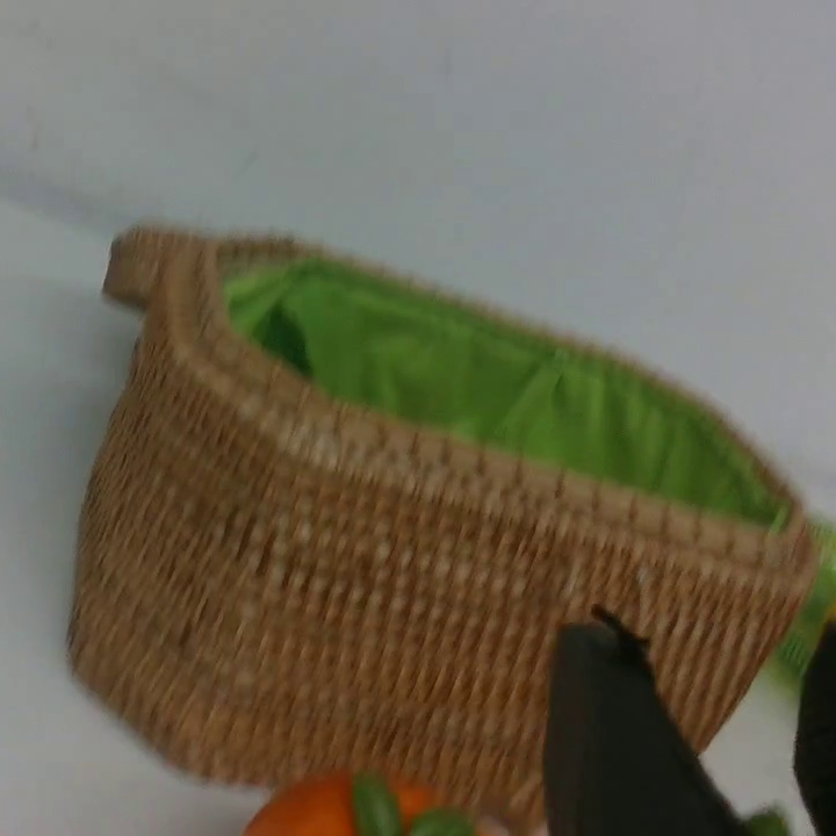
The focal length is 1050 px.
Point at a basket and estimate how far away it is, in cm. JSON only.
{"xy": [344, 559], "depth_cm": 31.9}
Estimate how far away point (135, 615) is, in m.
0.35
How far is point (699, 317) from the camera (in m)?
0.81
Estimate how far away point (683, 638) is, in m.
0.36
